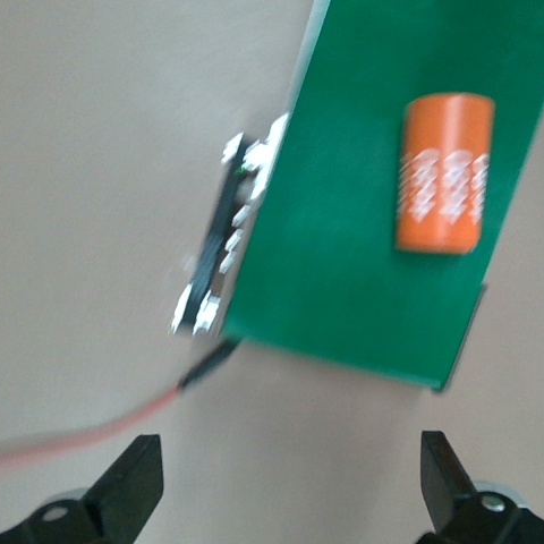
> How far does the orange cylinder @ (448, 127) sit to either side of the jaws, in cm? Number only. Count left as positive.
-8
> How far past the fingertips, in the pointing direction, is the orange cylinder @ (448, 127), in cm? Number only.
9
